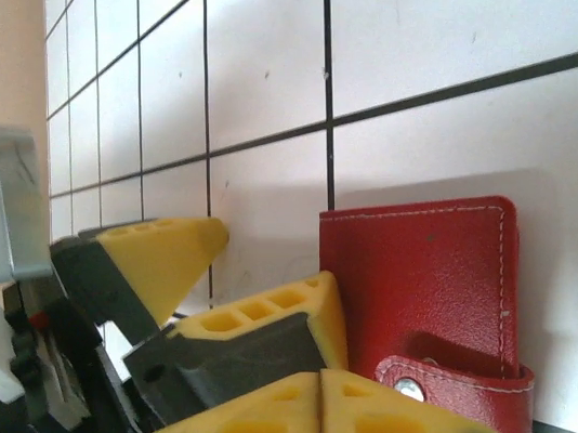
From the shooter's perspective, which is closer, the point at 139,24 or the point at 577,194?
the point at 577,194

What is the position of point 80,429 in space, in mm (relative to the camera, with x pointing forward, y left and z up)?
(122, 60, -61)

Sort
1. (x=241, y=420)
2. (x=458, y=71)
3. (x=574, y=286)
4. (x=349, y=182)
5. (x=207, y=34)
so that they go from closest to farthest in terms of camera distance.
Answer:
(x=241, y=420) < (x=574, y=286) < (x=458, y=71) < (x=349, y=182) < (x=207, y=34)

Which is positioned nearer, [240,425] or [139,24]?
[240,425]

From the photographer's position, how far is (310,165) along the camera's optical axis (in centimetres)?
18.7

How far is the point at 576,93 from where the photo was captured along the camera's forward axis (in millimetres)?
108

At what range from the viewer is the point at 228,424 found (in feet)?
0.22

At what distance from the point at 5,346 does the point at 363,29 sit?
16.9 cm

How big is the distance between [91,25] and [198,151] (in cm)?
25.1

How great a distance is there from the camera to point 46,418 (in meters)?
0.12

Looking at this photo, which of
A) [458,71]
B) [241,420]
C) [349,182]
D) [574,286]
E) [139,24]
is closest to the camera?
[241,420]

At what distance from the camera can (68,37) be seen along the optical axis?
0.49 meters

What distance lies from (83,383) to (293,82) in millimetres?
147

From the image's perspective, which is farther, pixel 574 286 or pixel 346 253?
pixel 346 253

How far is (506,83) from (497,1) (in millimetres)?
25

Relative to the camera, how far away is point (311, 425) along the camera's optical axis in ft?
0.21

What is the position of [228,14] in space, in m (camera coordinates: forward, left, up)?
(0.237, 0.032, 0.109)

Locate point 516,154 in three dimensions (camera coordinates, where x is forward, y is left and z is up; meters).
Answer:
(0.120, -0.065, 0.018)

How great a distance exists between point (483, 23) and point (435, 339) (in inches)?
3.78

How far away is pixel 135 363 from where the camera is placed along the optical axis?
0.372ft

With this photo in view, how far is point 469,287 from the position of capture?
11.5 centimetres

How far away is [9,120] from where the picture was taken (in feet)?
1.94

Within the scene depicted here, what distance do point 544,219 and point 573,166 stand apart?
15mm
